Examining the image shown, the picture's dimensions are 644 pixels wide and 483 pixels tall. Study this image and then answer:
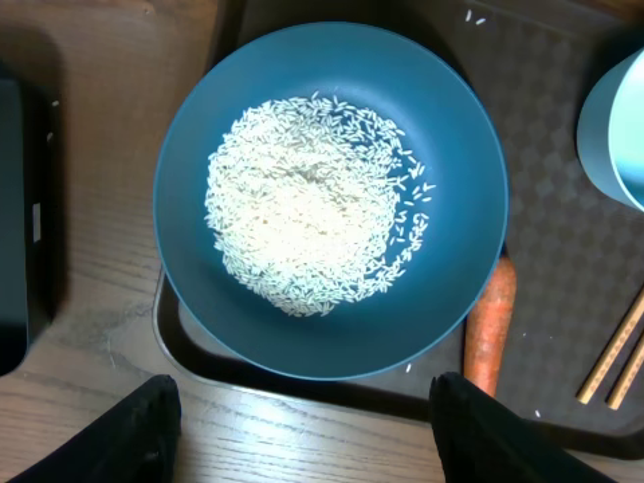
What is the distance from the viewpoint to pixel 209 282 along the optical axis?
278 millimetres

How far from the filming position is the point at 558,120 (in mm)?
301

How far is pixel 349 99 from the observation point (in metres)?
0.28

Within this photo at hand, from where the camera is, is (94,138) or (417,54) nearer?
(417,54)

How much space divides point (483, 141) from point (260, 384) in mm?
217

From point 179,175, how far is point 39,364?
0.17 metres

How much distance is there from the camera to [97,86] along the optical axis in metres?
0.27

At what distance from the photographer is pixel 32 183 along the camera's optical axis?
0.25 metres

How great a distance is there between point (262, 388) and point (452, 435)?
0.24 m

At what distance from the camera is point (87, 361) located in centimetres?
29.4

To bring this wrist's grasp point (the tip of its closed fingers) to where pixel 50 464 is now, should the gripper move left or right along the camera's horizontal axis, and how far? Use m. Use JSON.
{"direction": "left", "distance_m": 0.033}

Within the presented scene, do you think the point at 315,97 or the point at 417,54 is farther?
the point at 315,97

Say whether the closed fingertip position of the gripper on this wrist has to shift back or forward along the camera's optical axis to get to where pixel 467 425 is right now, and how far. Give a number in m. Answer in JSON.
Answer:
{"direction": "back", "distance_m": 0.017}

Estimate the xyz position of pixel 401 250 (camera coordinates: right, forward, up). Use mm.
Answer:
(55, 303, -6)

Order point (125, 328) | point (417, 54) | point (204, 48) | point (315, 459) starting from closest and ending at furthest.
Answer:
point (417, 54)
point (204, 48)
point (125, 328)
point (315, 459)

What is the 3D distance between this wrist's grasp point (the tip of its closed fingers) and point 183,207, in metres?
0.19

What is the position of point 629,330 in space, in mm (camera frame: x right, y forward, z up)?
(230, 332, -67)

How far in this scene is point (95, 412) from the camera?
301 millimetres

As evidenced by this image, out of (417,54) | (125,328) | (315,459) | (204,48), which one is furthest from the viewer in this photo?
(315,459)

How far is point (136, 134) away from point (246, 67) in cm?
8.5

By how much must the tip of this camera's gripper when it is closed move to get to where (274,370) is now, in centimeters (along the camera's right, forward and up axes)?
(-2.5, 17.1, -4.5)

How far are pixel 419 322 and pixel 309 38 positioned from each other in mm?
185

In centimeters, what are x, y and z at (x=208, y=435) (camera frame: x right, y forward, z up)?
(-8.3, 31.4, -14.2)

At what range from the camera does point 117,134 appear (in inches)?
10.68

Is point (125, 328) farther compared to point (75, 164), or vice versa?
point (125, 328)

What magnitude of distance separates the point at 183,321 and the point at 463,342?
19.8 centimetres

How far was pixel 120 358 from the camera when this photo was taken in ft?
0.97
